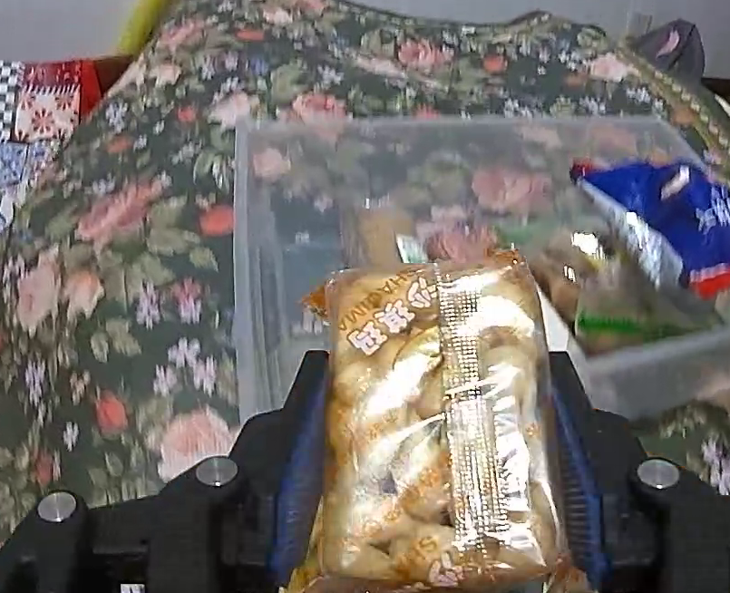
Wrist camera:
Can you tell me which is farther away, the bed @ <96, 220> or the chip bag @ <686, 229>?
Answer: the bed
Can you tell me which is farther away, the point at <456, 428> or the plastic bin @ <296, 220>?
Answer: the plastic bin @ <296, 220>
Can you tell me which is farther away, the point at <1, 31> or the point at <101, 475>?
Answer: the point at <1, 31>
Can you tell me which is farther away, the point at <103, 408> or the point at <371, 592>?
Answer: the point at <103, 408>
Can you tell me which is farther away, the point at <317, 24> or the point at <657, 381>?
Answer: the point at <317, 24>
Judging from the image, how far is the bed @ <96, 220> from the chip bag @ <686, 229> (mm)?
Answer: 333 millimeters
